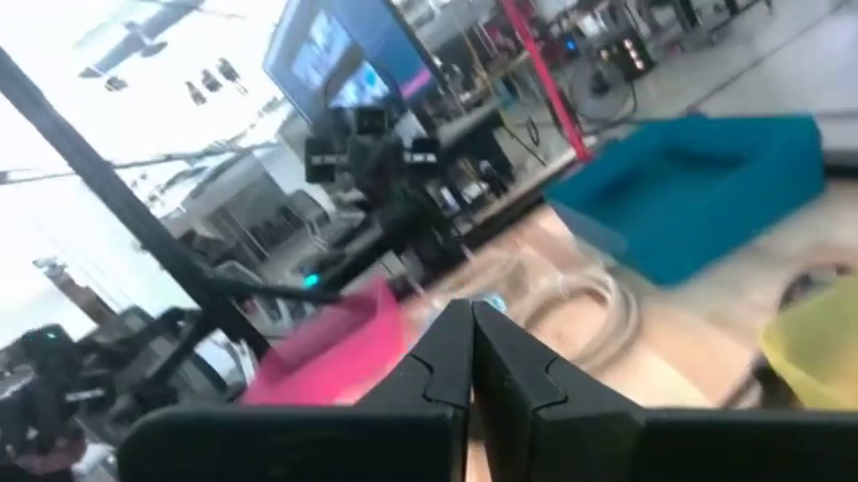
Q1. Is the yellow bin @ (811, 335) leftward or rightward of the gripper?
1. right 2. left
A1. 1.

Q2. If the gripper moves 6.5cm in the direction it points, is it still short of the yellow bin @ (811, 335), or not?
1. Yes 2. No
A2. 1.

